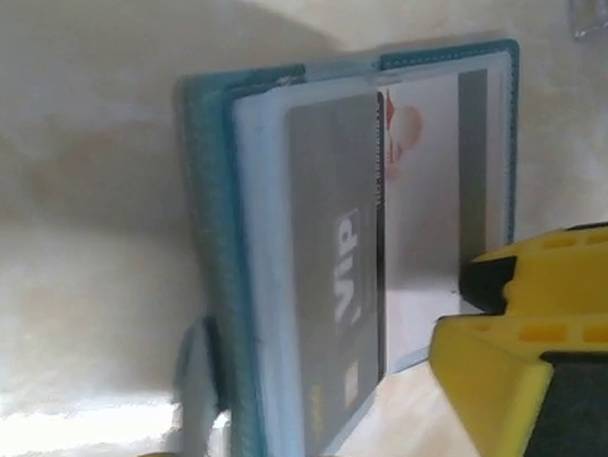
Input: Give me the depth of the card holder at x=210, y=211. (in m) Number only.
Output: 0.103
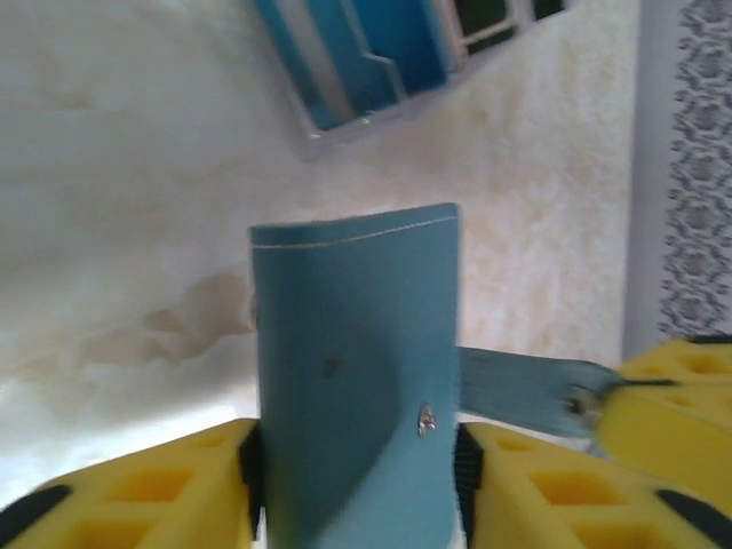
Input: Give me the depth of the card holder at x=343, y=320. (in m) Number only.
Output: 0.084
